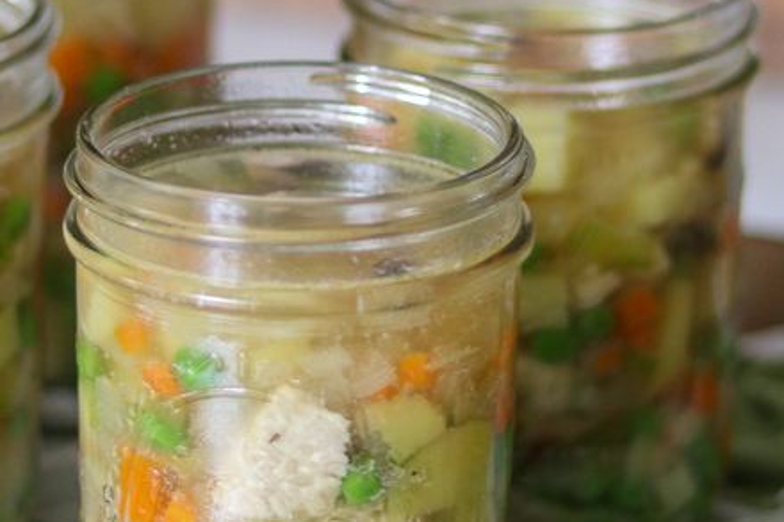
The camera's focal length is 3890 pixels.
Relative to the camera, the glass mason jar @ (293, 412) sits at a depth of 700 mm.
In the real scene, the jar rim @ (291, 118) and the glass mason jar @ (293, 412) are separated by 77 mm, point to point.
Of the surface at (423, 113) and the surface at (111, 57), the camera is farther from the surface at (111, 57).
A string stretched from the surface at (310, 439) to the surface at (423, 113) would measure 79 mm.
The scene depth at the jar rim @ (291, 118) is 757 mm.
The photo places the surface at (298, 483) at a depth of 699 mm.
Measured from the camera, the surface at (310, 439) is 699 mm away.
